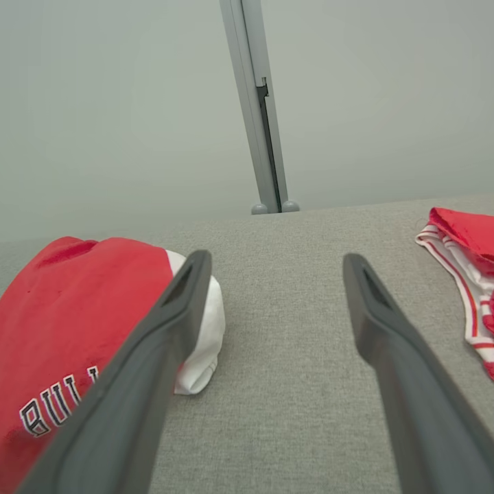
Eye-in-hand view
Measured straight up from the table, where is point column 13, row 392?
It's 0.058 meters up.
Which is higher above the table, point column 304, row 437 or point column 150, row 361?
Point column 150, row 361 is higher.
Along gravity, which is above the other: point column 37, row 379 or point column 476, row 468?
Point column 476, row 468 is higher.
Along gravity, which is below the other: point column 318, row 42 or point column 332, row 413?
Point column 332, row 413 is lower.
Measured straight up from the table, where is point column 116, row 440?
Its height is 0.150 meters.
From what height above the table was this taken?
It's 0.204 meters up.
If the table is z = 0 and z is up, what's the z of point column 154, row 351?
Its height is 0.149 meters.
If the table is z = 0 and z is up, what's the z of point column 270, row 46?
Its height is 0.160 meters.
